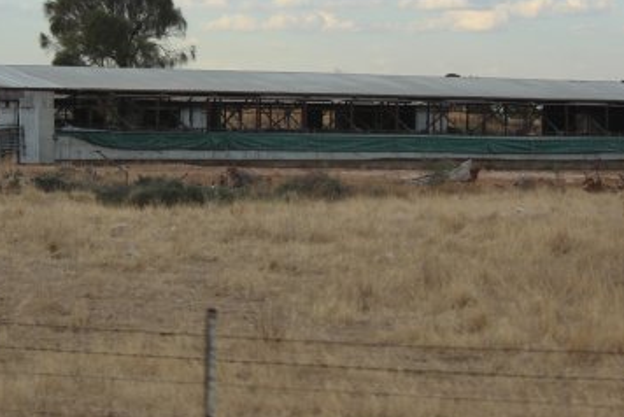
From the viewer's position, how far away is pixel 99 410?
10603mm

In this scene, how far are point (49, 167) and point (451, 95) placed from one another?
18.4 meters

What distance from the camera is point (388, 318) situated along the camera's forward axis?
52.9ft

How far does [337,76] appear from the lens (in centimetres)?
6545

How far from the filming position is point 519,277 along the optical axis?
18.4 meters

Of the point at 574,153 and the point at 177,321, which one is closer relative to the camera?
the point at 177,321

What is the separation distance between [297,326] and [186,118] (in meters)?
41.0

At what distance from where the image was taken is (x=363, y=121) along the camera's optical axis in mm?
60032

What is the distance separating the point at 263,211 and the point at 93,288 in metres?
11.2

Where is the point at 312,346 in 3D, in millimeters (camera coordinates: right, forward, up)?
(9, 13846, -1326)

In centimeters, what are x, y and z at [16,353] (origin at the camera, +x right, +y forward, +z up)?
(-273, 1332, -133)

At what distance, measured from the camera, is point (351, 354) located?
13.3 m

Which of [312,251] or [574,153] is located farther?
[574,153]

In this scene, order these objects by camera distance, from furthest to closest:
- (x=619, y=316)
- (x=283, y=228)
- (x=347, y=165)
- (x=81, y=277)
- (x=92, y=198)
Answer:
1. (x=347, y=165)
2. (x=92, y=198)
3. (x=283, y=228)
4. (x=81, y=277)
5. (x=619, y=316)

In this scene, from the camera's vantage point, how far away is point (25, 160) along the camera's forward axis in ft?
166

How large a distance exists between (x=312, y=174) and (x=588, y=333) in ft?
83.1

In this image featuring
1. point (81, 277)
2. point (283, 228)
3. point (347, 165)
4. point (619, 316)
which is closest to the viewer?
point (619, 316)

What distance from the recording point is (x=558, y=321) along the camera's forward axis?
1494 centimetres

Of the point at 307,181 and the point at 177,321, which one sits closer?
the point at 177,321

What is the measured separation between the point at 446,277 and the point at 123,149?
3527 centimetres

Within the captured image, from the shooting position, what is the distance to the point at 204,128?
55504 millimetres

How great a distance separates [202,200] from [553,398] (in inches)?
847

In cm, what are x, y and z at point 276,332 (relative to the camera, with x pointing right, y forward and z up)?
(-36, 1448, -124)
